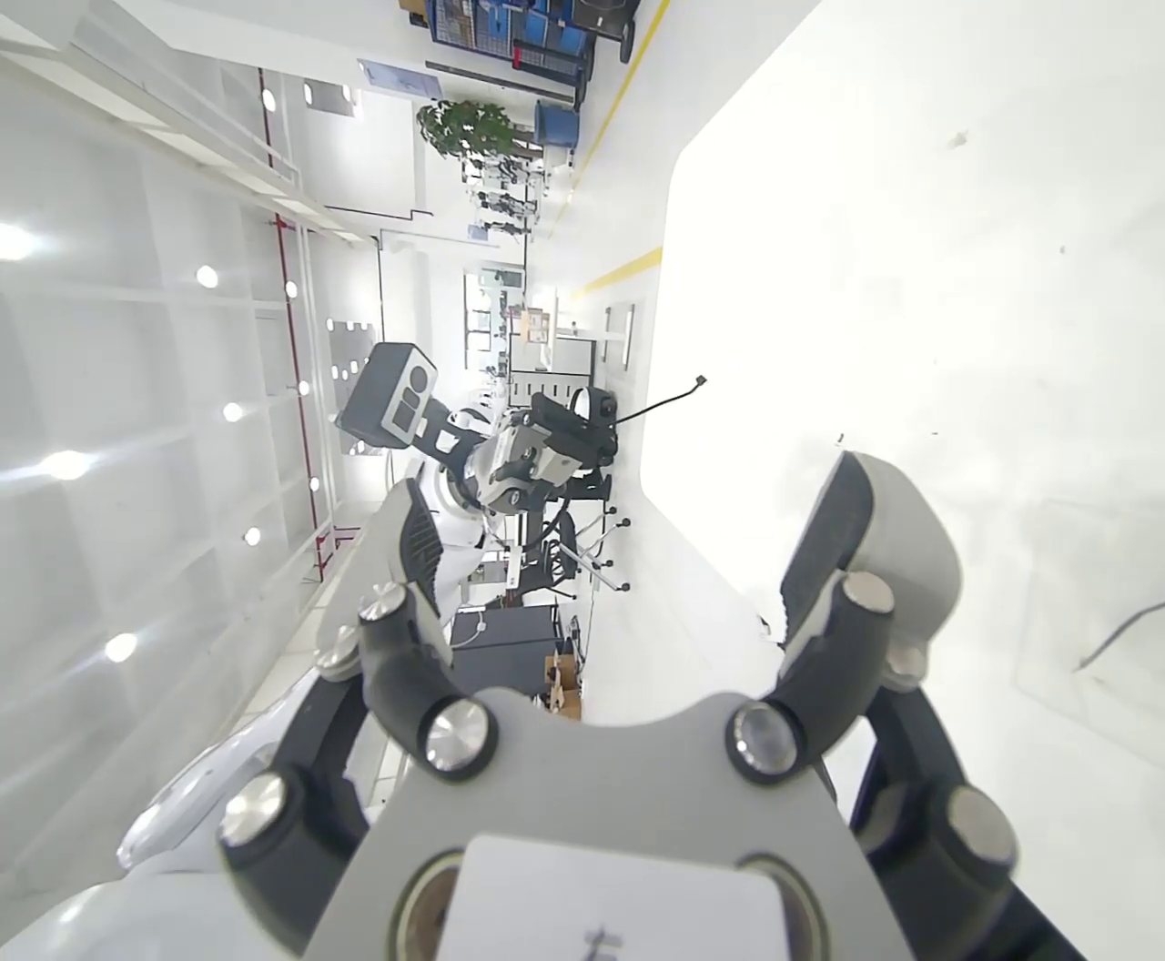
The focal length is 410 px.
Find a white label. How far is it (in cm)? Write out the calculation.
Position in the image: (523, 899)
Endpoints: (453, 898), (779, 898)
Size in pixels = 779 - 453 = 326 px
Physical size ≈ 3.7 cm
Distance = focal length * physical size / size in pixels = 410 * 3.7 / 326 = 4.7 cm
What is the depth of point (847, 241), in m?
0.33
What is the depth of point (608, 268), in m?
3.48
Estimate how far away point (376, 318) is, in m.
6.55
